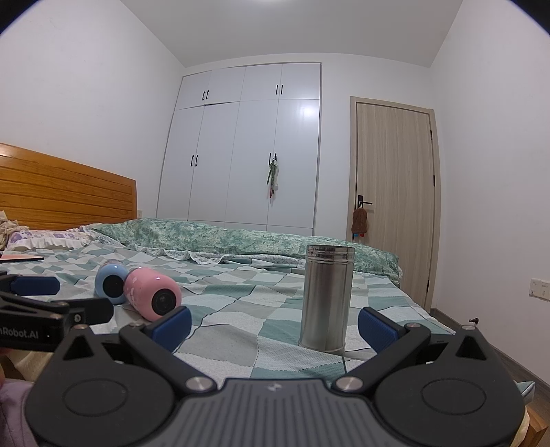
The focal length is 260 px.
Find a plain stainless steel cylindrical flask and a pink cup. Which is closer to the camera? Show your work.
Plain stainless steel cylindrical flask: pixel (329, 264), depth: about 29.4 cm
Pink cup: pixel (153, 294), depth: about 35.5 cm
Comparison: 29.4 < 35.5
Closer to the camera: plain stainless steel cylindrical flask
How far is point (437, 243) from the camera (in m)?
2.033
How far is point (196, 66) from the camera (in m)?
2.488
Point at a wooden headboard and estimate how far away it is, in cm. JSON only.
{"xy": [60, 204], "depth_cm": 127.2}
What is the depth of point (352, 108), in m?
2.158
